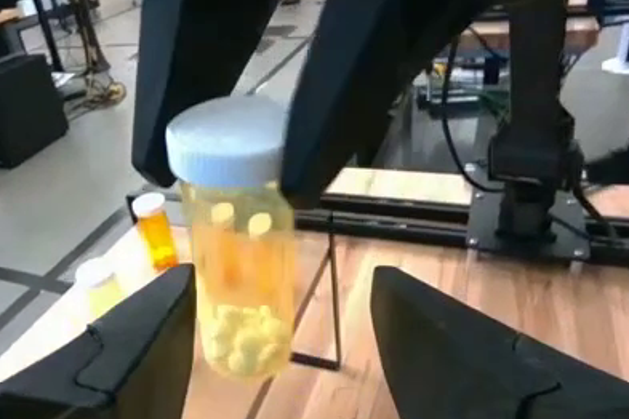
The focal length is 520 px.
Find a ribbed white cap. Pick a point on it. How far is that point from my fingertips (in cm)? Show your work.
Where the fingertips would meet: pixel (294, 291), depth ≈ 11.0 cm
Ribbed white cap: pixel (223, 135), depth ≈ 9.7 cm
Forward = object depth − fingertip depth = 9.7 − 11.0 = -1.3 cm
Right of the fingertips ≈ -1.4 cm
Down from the fingertips ≈ -3.1 cm
Straight-line distance = √(forward² + right² + down²) = √((-1.3)² + (-1.4)² + (-3.1)²) = 3.6 cm
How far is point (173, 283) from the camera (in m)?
0.095
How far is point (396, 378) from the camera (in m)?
0.093
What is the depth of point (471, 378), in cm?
6.9
